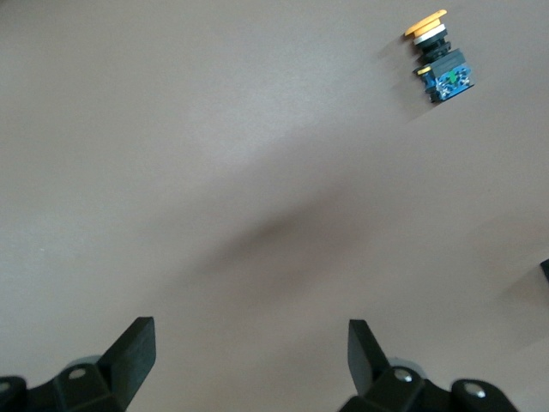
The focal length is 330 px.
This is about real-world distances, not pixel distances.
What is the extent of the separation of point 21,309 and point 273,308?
307 millimetres

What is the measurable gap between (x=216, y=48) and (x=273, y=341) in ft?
1.12

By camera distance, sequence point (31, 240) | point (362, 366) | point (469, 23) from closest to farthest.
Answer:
point (362, 366) < point (469, 23) < point (31, 240)

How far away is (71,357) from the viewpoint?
16.32 inches

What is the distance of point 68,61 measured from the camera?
34.5 cm

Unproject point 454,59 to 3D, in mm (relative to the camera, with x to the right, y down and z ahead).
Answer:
(171, -142, 317)

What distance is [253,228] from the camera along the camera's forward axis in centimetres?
38.0

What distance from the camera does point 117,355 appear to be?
11.7cm

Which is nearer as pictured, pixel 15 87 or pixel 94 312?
pixel 15 87

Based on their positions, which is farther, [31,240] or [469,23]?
[31,240]

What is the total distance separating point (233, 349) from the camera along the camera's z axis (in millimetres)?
411

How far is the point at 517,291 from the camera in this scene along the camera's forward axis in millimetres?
394

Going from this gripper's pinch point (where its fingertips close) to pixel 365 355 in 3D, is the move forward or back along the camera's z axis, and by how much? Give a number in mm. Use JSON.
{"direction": "back", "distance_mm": 46}

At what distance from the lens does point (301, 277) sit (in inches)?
15.40

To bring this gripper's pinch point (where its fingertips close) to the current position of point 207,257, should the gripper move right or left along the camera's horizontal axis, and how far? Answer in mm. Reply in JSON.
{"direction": "left", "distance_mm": 70}

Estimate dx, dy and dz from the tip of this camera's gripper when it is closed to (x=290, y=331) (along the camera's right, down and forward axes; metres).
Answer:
(0.028, 0.092, 0.242)

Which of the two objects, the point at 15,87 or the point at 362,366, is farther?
the point at 15,87

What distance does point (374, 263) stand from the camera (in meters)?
0.39

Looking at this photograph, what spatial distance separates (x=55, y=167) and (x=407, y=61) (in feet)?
1.31

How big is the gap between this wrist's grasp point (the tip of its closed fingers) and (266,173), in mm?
225

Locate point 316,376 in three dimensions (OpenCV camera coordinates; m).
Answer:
(0.050, 0.214, 0.418)

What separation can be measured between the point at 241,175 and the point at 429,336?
0.30 metres

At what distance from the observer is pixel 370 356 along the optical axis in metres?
0.12

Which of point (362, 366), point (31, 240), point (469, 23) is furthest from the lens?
point (31, 240)

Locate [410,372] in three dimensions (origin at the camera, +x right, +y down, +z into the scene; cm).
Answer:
(4.2, 5.2, 10.4)

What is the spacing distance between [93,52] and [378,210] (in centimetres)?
34.9

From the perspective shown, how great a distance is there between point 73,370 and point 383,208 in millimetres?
330
